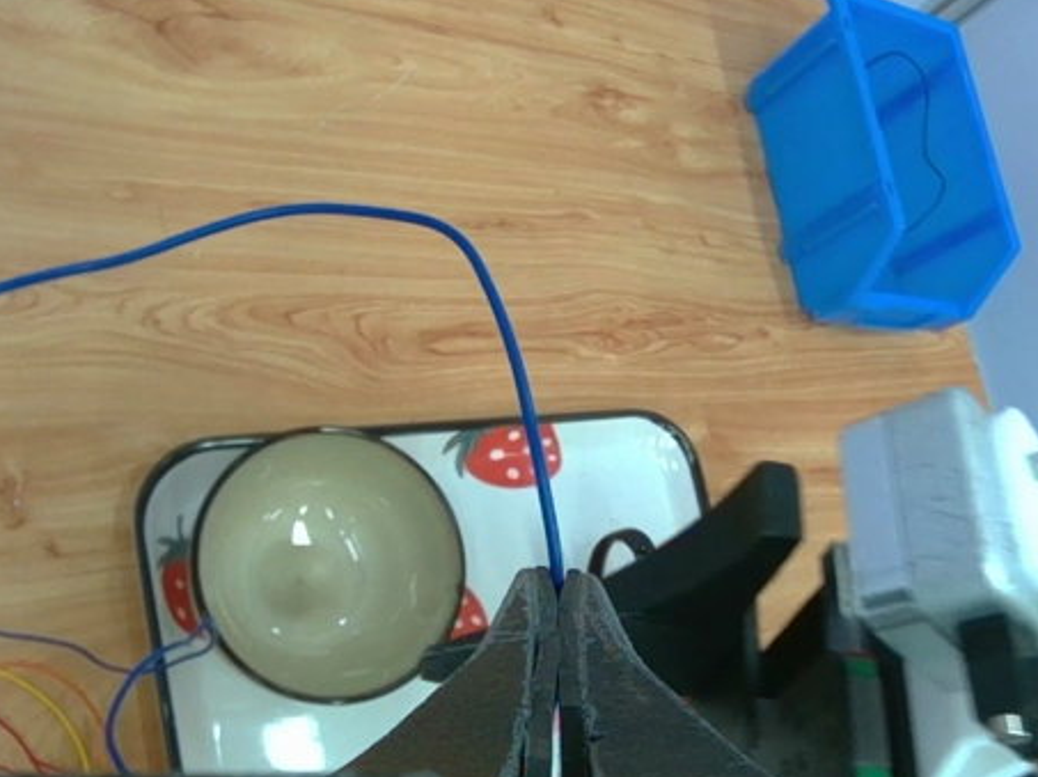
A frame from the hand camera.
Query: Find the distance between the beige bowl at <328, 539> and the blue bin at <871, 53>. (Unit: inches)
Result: Roughly 23.8 in in a straight line.
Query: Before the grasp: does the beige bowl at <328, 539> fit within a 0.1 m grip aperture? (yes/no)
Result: No.
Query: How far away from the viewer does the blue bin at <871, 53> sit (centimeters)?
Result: The camera is 80.4 cm from the blue bin at <871, 53>.
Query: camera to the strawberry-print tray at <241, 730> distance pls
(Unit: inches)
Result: Maybe 18.7 in.
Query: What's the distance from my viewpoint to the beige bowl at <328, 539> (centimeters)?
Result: Depth: 50.9 cm.
